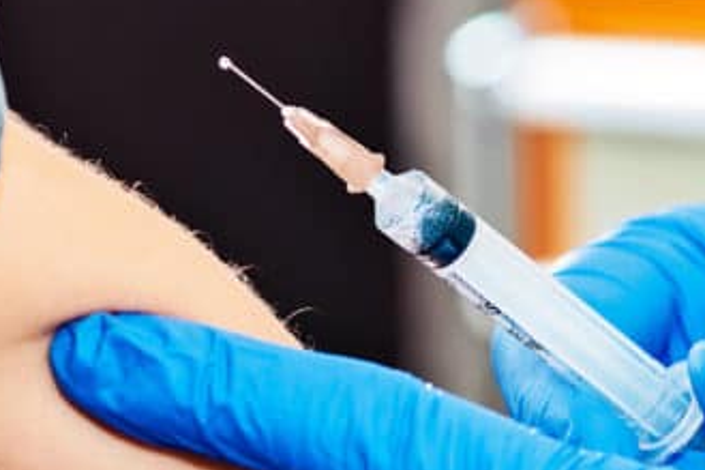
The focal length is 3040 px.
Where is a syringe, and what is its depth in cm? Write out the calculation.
Location: (506, 286)
Opposite edges: (219, 59), (695, 432)
Size in the image = √((695 - 219)² + (432 - 59)²) = 605 px
Physical size ≈ 9.5 cm
Depth = focal length · physical size / size in the image = 3040 · 9.5 / 605 = 47.7 cm
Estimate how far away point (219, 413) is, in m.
0.46
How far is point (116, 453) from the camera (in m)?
0.46
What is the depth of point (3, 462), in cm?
45.2
